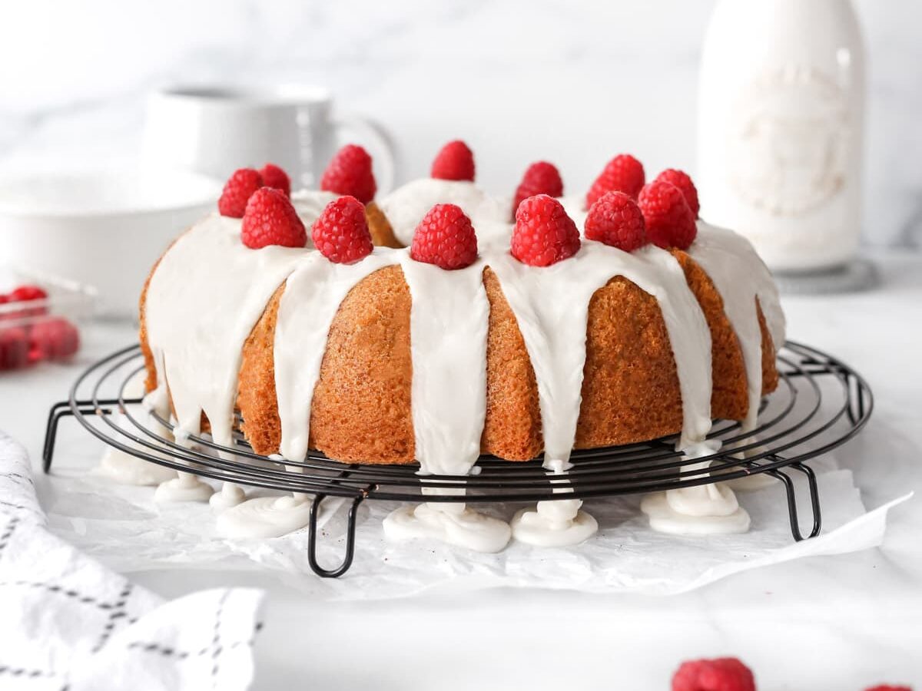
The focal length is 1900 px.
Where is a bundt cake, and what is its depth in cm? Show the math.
Pixel: (453, 332)
Opposite edges: (140, 332), (781, 332)
Apparent size = 781 - 140 = 641 px
Actual size ≈ 23.2 cm
Depth = focal length · actual size / apparent size = 1900 · 23.2 / 641 = 68.8 cm
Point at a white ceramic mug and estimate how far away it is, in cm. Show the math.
Pixel: (257, 132)
Opposite edges: (147, 124), (390, 141)
Apparent size = √((390 - 147)² + (141 - 124)²) = 244 px
Actual size ≈ 12.9 cm
Depth = focal length · actual size / apparent size = 1900 · 12.9 / 244 = 100.5 cm
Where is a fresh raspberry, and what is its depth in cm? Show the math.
Pixel: (543, 232)
Opposite edges: (533, 196), (552, 263)
Apparent size = √((552 - 533)² + (263 - 196)²) = 70 px
Actual size ≈ 2.5 cm
Depth = focal length · actual size / apparent size = 1900 · 2.5 / 70 = 67.9 cm
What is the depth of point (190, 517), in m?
0.711
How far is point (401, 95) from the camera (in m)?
1.124
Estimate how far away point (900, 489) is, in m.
0.740
